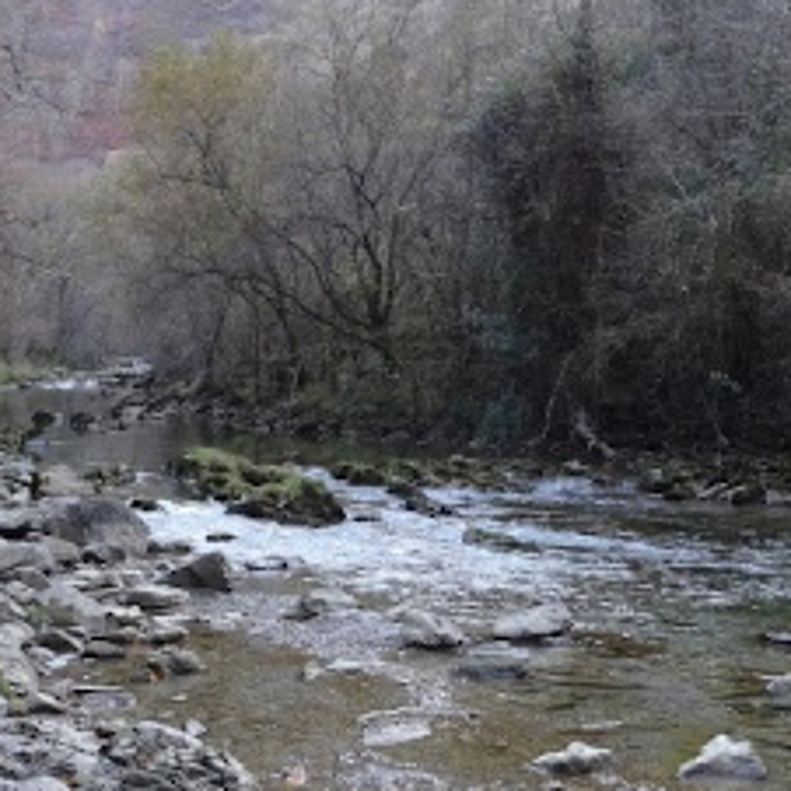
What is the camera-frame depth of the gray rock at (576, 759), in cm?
655.1
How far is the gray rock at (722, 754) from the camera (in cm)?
647.9
